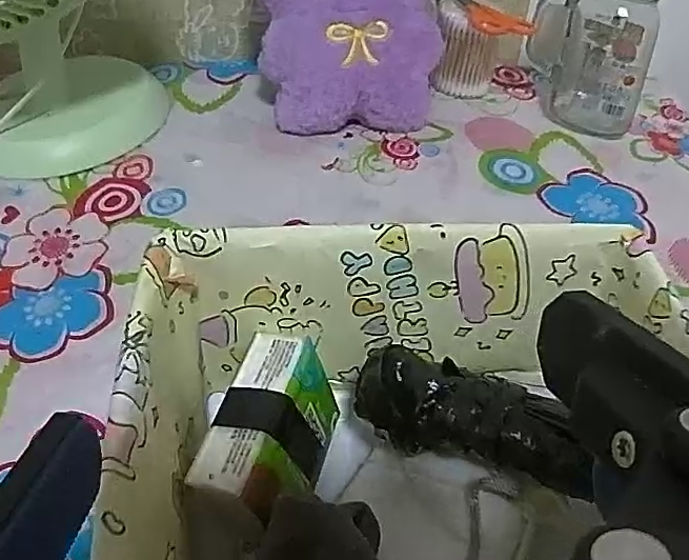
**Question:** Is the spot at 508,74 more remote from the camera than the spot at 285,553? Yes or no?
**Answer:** Yes.

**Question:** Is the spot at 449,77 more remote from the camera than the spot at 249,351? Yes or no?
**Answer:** Yes.

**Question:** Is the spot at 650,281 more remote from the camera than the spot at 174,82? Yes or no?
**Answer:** No.

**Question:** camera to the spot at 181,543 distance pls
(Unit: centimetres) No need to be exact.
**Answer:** 19

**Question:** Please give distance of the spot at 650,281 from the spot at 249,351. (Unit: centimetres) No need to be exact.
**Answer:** 16

